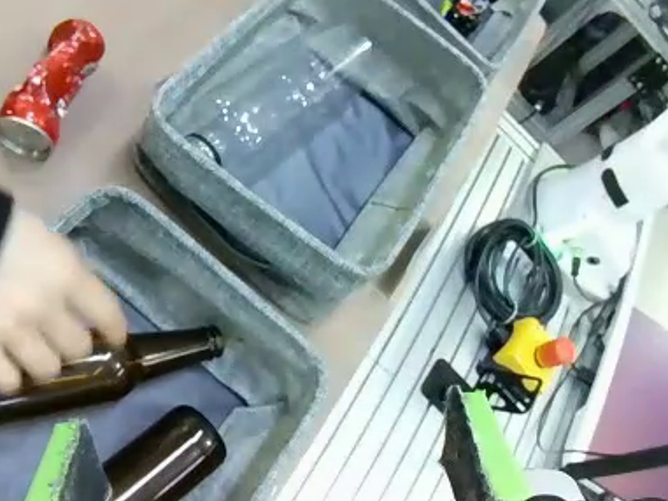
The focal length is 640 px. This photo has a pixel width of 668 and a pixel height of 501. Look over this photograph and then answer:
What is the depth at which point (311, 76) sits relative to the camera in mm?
545

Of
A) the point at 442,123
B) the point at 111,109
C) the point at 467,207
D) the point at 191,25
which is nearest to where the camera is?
the point at 111,109

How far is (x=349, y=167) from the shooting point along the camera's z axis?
0.540 m

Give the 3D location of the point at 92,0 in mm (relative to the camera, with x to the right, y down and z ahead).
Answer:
(-204, -219, 494)

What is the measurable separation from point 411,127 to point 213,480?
1.159ft

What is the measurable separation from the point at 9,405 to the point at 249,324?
166 millimetres

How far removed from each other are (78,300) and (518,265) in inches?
16.95

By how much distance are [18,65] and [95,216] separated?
154 mm

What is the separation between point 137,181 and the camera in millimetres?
467

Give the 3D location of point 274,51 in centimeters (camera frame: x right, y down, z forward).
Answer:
(-5.0, -17.6, 54.2)

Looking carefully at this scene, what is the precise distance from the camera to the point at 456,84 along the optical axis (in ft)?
1.942

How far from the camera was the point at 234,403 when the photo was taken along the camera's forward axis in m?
0.448

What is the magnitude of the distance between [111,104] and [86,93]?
0.87 inches

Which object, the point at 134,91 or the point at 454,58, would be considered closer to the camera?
the point at 134,91

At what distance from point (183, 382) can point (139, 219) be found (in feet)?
0.397

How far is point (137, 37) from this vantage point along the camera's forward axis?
501 mm

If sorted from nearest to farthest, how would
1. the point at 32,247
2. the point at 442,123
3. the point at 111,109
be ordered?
the point at 32,247
the point at 111,109
the point at 442,123

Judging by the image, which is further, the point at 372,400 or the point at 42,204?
the point at 372,400

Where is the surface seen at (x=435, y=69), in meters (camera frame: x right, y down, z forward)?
(0.100, -0.171, 0.586)

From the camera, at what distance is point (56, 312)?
34.3 centimetres

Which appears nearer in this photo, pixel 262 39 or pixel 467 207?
pixel 262 39

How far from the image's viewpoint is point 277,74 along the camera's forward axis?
534 mm

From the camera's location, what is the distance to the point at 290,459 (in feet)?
1.434
